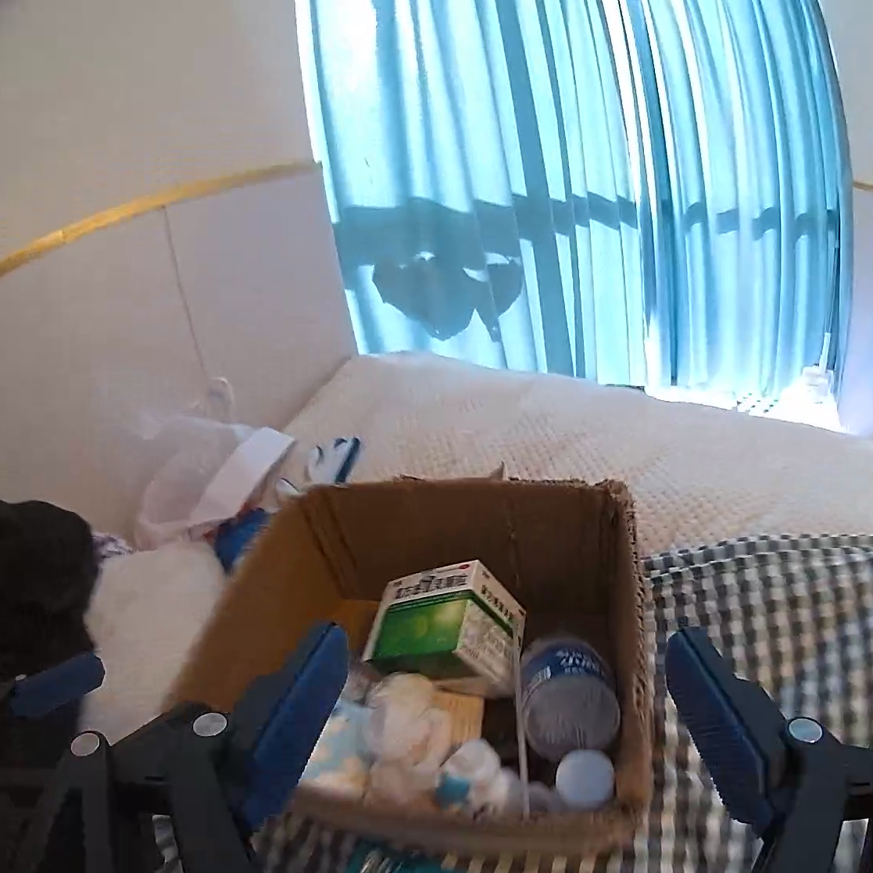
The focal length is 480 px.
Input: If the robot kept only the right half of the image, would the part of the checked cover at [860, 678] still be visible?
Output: yes
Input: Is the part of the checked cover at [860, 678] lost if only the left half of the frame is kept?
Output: yes
